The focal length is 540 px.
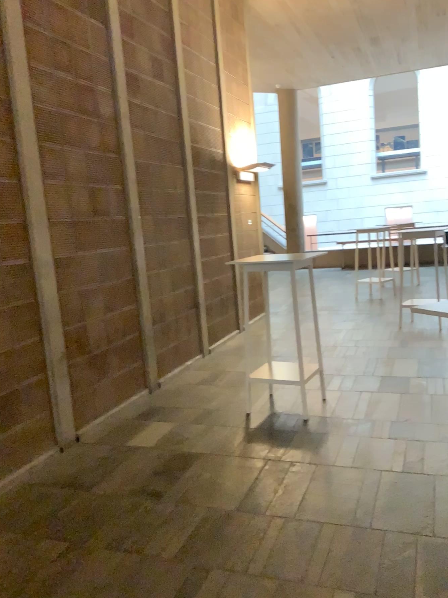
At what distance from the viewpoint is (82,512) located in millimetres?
2843

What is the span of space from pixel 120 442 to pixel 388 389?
7.13ft

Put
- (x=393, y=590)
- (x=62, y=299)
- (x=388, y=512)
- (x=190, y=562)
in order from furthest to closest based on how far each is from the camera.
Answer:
(x=62, y=299) → (x=388, y=512) → (x=190, y=562) → (x=393, y=590)

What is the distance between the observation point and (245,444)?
3.52 meters

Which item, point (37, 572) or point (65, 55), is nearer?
point (37, 572)

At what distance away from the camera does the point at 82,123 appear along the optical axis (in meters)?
4.05

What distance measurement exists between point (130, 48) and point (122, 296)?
2244mm

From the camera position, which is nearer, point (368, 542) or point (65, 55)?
point (368, 542)

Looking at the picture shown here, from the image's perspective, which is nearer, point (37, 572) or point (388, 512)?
point (37, 572)

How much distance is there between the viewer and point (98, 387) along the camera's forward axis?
4.14 meters

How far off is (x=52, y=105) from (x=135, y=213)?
123 centimetres

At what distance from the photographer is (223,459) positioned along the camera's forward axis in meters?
3.33

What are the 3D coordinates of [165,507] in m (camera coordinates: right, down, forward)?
(-0.31, 1.10, 2.82)

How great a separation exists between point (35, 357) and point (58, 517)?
1072 mm

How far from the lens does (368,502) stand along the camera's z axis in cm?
271

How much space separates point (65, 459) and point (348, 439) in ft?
6.07

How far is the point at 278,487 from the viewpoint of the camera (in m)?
2.93

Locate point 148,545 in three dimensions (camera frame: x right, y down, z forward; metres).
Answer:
(-0.36, 1.15, 2.50)

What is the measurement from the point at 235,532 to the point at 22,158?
2.53m

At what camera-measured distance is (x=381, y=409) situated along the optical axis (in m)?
3.95

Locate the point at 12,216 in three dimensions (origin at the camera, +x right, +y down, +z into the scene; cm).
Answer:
(-130, -51, 331)

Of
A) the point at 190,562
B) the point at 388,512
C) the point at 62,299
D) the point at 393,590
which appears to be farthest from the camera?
the point at 62,299

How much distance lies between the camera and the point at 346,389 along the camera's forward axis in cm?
440
